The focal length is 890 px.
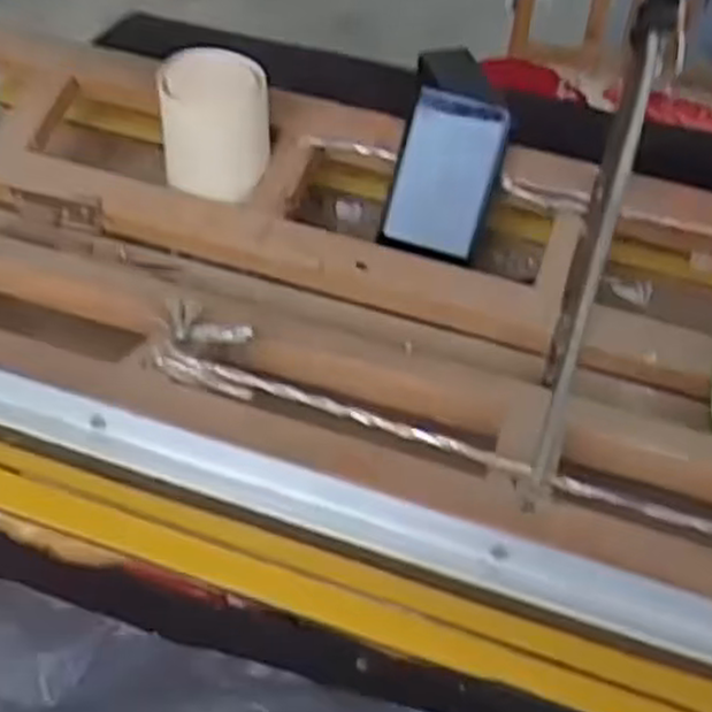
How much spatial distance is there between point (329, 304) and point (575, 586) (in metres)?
0.268

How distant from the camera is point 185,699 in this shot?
431 millimetres

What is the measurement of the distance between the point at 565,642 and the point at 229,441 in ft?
0.663

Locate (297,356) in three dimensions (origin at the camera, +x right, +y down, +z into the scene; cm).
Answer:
(-3.6, 0.0, 54.2)

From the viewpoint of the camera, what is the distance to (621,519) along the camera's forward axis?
17.06 inches

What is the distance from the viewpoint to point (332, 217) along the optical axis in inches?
29.47

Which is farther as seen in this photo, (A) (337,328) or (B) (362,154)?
(B) (362,154)

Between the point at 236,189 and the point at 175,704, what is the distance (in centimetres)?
35.8

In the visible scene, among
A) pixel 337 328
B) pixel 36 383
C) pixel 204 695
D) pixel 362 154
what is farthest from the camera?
pixel 362 154

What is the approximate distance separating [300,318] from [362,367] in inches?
2.36

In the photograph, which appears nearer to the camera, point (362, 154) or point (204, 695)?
point (204, 695)

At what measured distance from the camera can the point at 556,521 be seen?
0.431m

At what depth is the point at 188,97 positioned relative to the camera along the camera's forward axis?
0.620 meters

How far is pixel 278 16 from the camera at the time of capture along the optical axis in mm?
2778

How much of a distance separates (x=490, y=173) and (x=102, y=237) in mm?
289

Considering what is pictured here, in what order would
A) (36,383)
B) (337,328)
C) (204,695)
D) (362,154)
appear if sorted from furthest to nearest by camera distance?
1. (362,154)
2. (337,328)
3. (36,383)
4. (204,695)

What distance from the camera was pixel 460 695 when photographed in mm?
453

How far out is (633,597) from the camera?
39.5 centimetres

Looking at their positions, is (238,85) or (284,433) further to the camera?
(238,85)

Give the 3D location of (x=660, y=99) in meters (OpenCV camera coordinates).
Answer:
(0.464, -0.390, 1.348)

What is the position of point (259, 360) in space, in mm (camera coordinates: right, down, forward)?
(-58, 3, 534)

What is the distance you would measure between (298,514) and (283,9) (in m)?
2.594

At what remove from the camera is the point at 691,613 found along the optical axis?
386 millimetres
